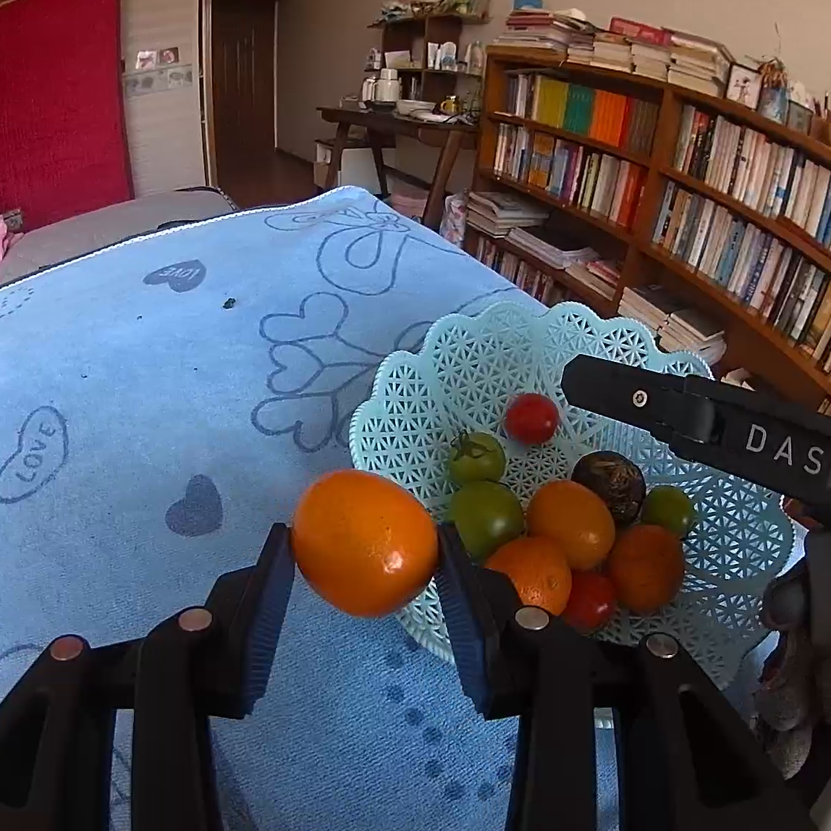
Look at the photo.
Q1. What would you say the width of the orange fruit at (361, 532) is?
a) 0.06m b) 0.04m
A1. b) 0.04m

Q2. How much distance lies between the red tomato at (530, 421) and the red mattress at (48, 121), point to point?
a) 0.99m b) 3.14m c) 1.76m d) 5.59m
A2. b) 3.14m

